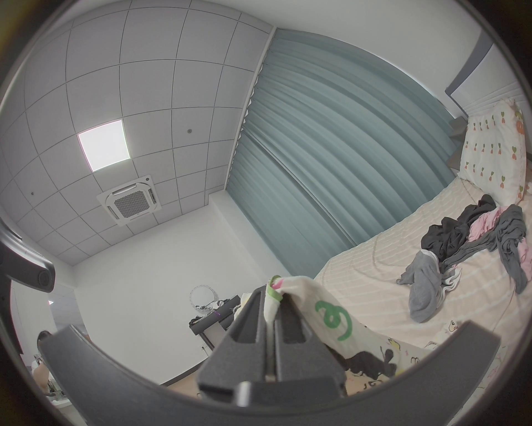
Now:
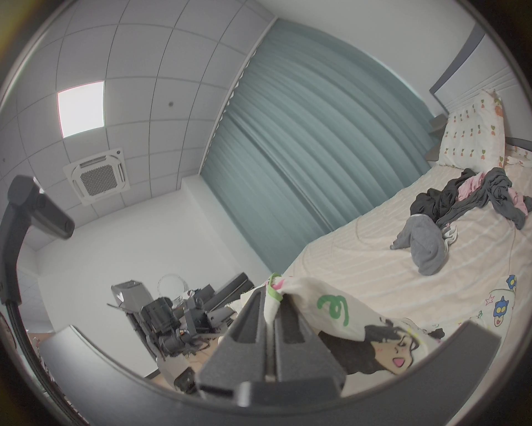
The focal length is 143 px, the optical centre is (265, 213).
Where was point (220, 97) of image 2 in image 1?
[235, 116]
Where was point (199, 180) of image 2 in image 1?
[225, 195]
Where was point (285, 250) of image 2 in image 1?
[310, 262]
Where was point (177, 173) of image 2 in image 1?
[204, 190]
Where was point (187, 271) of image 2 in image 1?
[217, 281]
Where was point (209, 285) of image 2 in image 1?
[237, 296]
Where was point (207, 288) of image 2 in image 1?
[235, 298]
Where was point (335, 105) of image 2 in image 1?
[348, 116]
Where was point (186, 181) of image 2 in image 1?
[213, 197]
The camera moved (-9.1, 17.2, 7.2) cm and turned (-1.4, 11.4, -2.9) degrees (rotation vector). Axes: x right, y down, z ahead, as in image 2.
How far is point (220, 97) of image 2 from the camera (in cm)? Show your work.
Same point in image 1: (235, 116)
Lens distortion: too large to triangulate
Estimated depth ≈ 183.0 cm
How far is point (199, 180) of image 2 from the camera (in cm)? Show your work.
Same point in image 1: (225, 195)
Lens distortion: small
With the camera's turn undone = (225, 195) rotated by (1.4, -11.4, 2.9) degrees = (193, 187)
Parallax in y = 187 - 180 = 7 px, too small to triangulate
Estimated depth ≈ 309.9 cm
